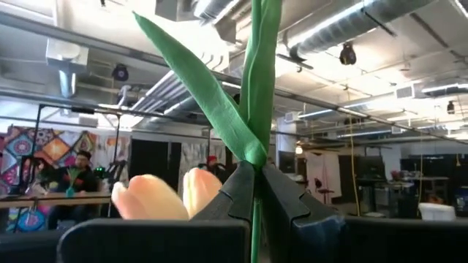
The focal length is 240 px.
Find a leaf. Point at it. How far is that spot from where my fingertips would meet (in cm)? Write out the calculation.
Where the fingertips would meet: pixel (257, 174), depth ≈ 11.0 cm
Leaf: pixel (220, 109), depth ≈ 11.1 cm
Ahead = object depth - fingertip depth = 11.1 - 11.0 = 0.1 cm
Right of the fingertips ≈ -1.7 cm
Down from the fingertips ≈ -3.0 cm
Straight-line distance = √(ahead² + right² + down²) = √(0.1² + (-1.7)² + (-3.0)²) = 3.4 cm
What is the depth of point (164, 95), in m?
4.686
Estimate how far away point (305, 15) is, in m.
2.873
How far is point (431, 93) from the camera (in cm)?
435.8
